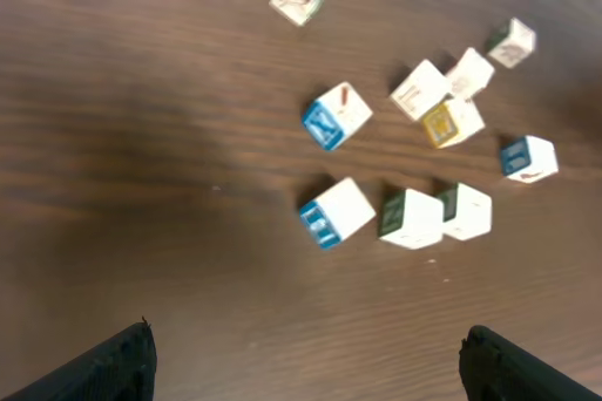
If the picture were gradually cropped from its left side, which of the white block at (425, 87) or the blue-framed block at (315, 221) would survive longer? The white block
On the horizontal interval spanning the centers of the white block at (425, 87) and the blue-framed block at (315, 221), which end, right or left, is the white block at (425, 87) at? Right
